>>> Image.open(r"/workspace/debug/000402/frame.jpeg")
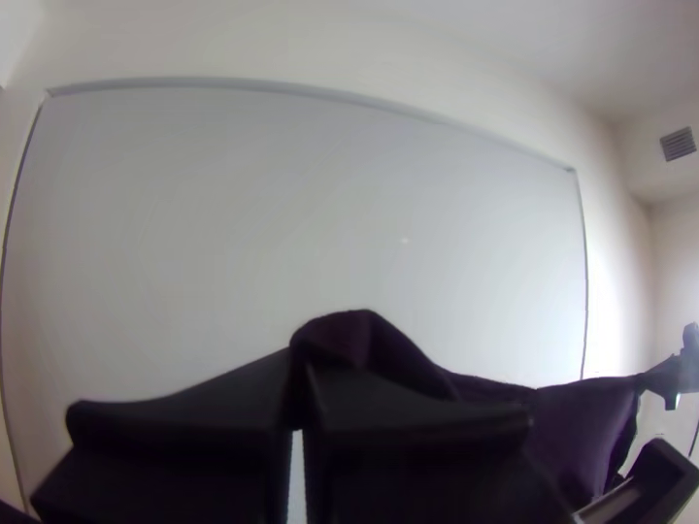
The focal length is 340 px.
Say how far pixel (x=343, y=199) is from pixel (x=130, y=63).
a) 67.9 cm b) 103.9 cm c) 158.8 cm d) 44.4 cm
a)
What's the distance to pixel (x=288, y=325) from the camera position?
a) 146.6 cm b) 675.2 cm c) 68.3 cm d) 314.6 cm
c)
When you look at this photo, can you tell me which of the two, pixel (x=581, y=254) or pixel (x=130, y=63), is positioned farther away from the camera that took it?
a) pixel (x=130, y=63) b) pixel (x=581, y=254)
b)
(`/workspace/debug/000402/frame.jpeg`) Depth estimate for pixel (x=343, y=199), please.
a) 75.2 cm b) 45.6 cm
a)
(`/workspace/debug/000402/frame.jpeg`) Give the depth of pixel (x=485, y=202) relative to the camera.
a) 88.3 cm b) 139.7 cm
a)
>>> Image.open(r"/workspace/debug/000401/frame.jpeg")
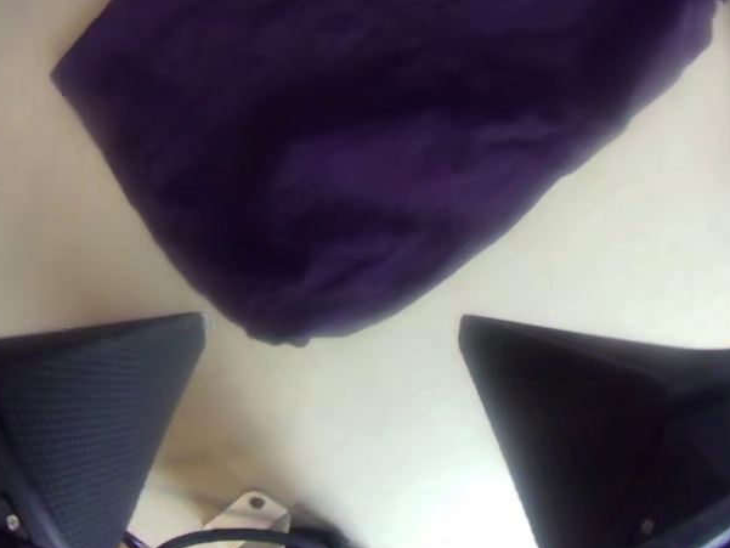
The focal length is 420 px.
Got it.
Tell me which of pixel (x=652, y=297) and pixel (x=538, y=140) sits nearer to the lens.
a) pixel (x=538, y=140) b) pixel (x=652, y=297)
a)
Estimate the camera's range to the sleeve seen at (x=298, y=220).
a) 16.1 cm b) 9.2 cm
a)
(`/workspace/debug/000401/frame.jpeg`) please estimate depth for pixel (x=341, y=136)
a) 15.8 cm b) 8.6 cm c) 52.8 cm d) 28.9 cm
a)
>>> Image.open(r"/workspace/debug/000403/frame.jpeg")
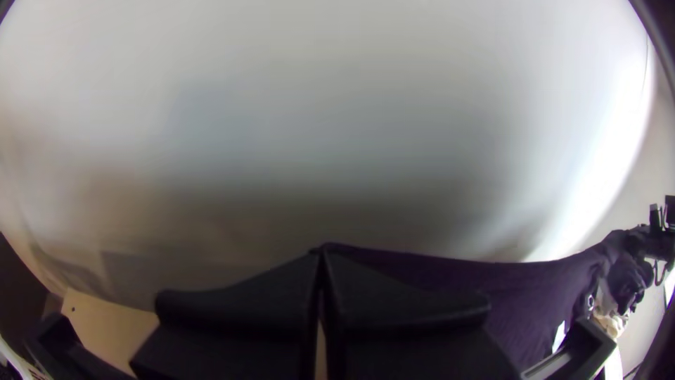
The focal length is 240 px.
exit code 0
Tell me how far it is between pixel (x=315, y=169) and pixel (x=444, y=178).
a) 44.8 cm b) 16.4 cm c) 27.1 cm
b)
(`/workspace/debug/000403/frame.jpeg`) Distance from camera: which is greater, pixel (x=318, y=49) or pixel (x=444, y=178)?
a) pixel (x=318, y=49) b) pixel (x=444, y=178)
b)
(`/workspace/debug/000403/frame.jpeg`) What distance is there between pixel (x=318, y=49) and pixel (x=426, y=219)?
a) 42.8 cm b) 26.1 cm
b)
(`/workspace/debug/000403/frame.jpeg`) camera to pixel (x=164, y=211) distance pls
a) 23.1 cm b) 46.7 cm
a)
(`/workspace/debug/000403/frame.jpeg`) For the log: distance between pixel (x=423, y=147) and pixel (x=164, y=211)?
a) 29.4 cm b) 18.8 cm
a)
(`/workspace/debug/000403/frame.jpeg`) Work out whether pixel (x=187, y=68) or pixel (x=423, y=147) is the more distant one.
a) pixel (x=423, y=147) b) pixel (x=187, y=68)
a)
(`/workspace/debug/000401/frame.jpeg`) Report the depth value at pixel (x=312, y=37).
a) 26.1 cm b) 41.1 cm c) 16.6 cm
c)
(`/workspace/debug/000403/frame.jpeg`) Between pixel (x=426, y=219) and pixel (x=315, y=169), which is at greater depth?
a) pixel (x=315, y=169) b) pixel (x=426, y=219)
b)
